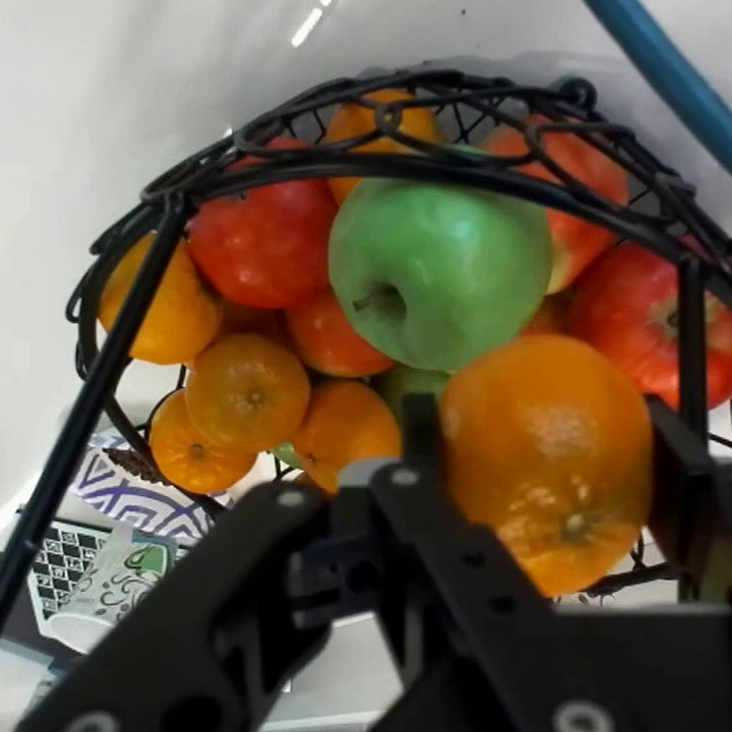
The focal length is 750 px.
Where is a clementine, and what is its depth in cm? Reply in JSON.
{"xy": [551, 477], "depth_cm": 14.0}
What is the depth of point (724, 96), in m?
0.285
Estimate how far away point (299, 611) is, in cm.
11.8
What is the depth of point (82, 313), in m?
0.297
